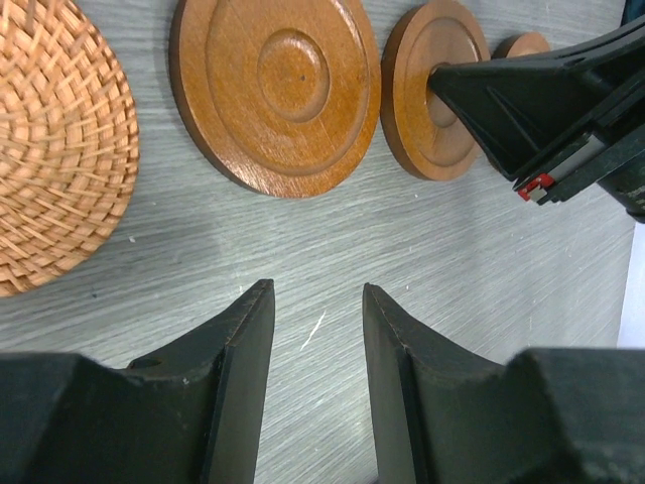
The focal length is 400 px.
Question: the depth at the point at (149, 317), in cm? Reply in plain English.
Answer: The estimated depth of the point at (149, 317) from the camera is 16.4 cm.

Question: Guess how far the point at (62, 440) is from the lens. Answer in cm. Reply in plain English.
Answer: Relative to the camera, the point at (62, 440) sits at a depth of 3.3 cm.

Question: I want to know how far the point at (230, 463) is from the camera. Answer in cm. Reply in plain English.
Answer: The point at (230, 463) sits 8.1 cm from the camera.

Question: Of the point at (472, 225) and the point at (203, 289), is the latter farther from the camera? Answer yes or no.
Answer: No

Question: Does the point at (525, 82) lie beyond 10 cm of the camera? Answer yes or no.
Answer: Yes

